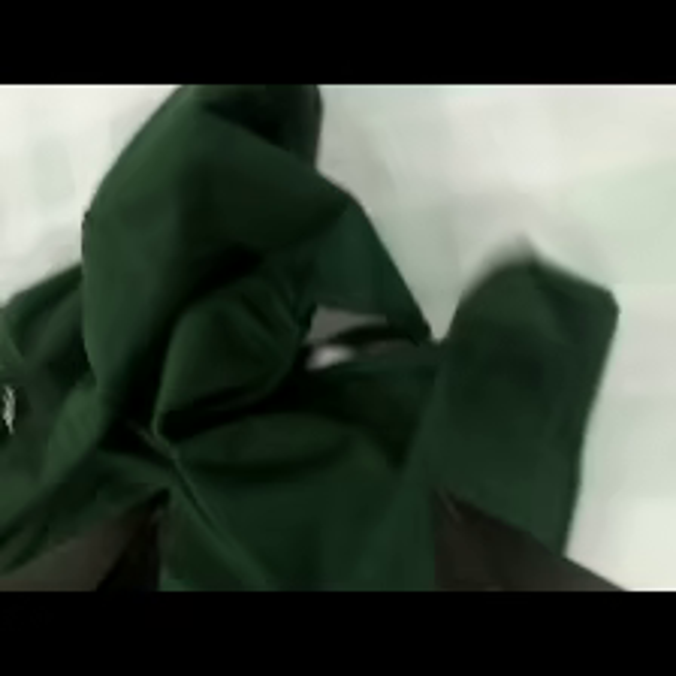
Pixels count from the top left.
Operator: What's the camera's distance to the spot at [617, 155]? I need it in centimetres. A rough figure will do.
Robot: 24 centimetres.
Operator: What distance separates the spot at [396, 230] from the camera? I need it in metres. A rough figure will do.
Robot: 0.29 metres.
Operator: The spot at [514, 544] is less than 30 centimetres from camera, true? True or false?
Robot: True.
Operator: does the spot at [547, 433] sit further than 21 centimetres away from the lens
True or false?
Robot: True.
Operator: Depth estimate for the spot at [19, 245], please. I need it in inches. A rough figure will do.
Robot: 18 inches.
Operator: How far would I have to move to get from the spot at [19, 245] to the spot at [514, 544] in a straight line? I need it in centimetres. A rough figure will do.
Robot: 40 centimetres.
